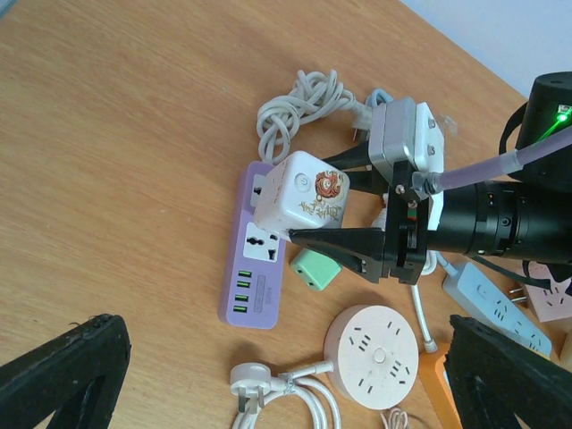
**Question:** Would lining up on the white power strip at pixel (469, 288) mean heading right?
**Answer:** Yes

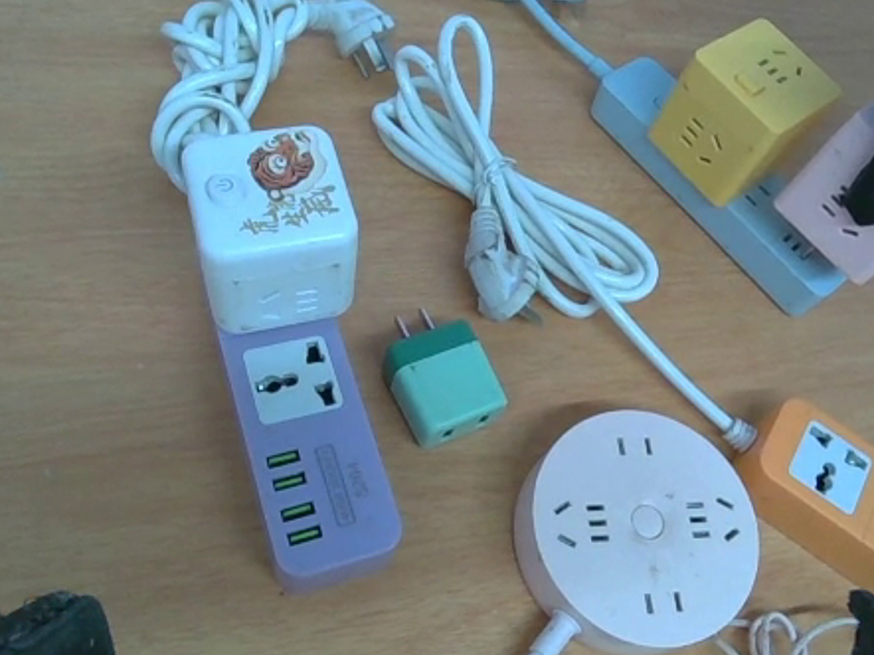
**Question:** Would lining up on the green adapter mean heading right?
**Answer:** No

